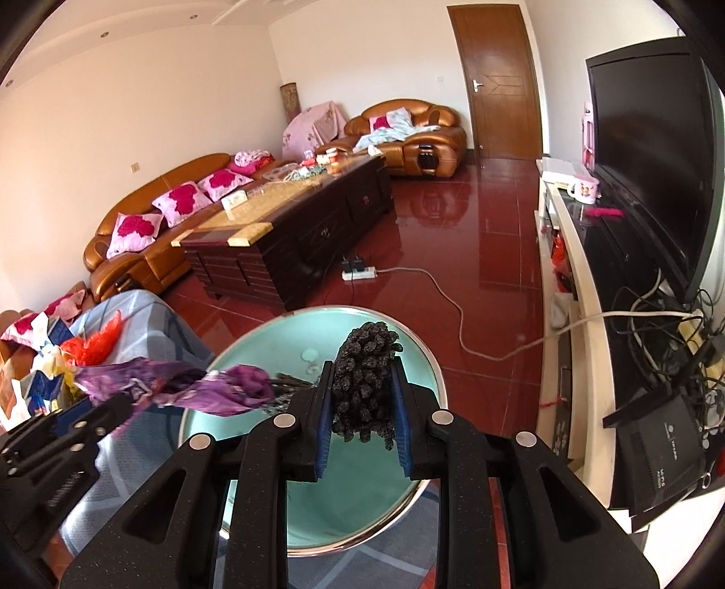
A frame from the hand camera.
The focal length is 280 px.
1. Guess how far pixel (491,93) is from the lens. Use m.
2.39 m
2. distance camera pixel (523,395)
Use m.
0.71 m
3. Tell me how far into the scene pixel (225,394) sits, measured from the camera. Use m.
0.14 m
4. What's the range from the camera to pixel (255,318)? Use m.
1.30 m
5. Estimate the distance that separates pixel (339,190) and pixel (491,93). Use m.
2.71 m
